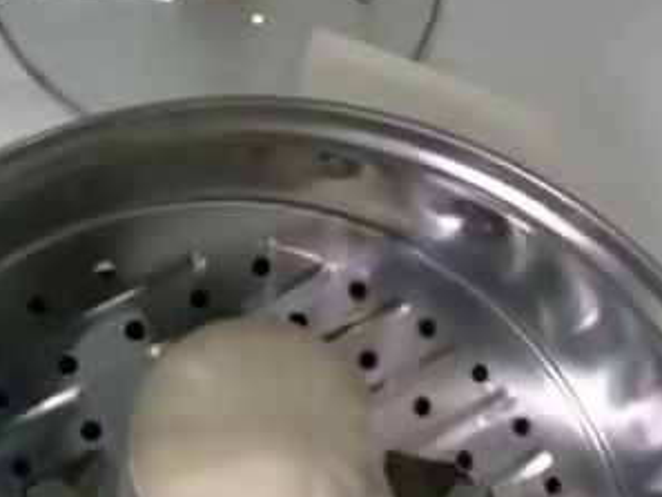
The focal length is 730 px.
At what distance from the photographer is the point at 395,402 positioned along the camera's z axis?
252 mm

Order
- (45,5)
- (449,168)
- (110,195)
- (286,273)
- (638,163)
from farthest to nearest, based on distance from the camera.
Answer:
1. (638,163)
2. (45,5)
3. (286,273)
4. (110,195)
5. (449,168)

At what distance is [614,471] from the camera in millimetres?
253

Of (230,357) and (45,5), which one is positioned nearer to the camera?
(230,357)

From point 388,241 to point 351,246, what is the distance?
1.3 centimetres

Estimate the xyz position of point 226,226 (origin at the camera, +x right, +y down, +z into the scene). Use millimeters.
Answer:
(-37, -8, 252)

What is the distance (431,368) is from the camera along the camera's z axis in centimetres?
25.7

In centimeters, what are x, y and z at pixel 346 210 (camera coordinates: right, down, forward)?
(0.4, -1.2, 25.1)

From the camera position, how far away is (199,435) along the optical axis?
8.66 inches

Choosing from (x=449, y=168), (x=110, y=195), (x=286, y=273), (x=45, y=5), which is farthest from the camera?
(x=45, y=5)

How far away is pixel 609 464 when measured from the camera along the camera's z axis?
0.254 metres

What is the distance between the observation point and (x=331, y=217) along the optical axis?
10.12 inches

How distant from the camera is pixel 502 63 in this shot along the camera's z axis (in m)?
0.474

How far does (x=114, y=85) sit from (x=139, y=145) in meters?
0.241

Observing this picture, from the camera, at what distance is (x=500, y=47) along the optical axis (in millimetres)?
476

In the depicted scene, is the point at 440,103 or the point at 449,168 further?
the point at 440,103

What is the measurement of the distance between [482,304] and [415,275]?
2.4 centimetres

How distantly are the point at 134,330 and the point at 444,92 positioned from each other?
0.410ft

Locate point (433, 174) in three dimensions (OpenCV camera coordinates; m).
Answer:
(0.027, -0.020, 0.207)

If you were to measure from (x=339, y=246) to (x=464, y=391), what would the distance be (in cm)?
6.6

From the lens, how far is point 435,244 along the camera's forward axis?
24.8cm

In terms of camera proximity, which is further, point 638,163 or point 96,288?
point 638,163

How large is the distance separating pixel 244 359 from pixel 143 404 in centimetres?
3.6
